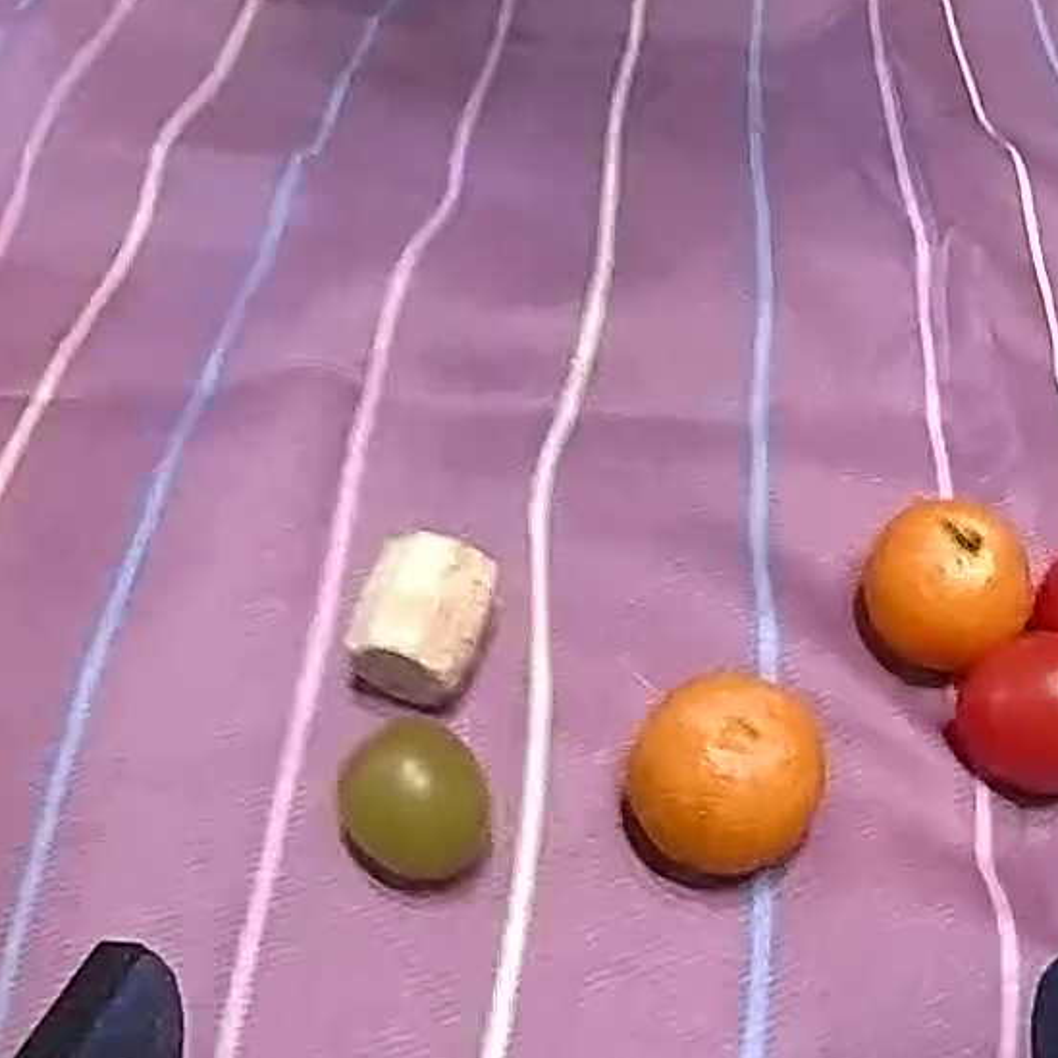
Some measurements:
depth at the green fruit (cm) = 19.1
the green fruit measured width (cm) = 2.5
